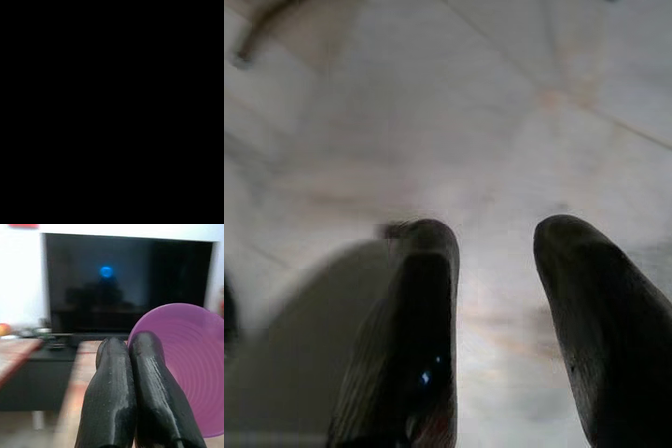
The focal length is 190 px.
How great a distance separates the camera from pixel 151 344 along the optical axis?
8.7 centimetres

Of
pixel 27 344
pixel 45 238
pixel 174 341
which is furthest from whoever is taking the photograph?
pixel 45 238

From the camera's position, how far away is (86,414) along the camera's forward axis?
6.1cm

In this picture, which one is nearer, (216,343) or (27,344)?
(216,343)

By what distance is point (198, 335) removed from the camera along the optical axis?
5.25 inches

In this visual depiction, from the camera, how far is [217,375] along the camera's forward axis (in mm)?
127

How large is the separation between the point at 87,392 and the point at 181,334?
9.6 cm

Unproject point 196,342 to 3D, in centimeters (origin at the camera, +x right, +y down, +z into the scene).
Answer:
(6.3, 0.5, 13.7)

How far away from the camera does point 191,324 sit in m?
0.13

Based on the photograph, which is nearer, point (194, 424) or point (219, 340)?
point (194, 424)

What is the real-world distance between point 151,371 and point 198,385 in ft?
0.29

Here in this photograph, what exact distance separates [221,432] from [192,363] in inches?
2.20

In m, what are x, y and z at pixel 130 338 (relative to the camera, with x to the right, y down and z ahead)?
(0.011, 0.002, 0.105)

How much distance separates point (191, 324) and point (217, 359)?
0.03 metres

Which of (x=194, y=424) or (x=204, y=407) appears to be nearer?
(x=194, y=424)

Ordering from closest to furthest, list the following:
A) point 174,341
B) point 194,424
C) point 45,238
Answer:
point 194,424
point 174,341
point 45,238

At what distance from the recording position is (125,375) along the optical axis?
6.5 centimetres

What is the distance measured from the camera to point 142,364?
71 mm

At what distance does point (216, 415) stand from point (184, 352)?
0.05m

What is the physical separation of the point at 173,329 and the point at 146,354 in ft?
0.22

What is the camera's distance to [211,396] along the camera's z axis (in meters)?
0.12

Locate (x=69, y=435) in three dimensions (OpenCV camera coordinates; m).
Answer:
(-0.072, 0.168, 0.315)

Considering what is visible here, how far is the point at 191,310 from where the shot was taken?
0.12 m
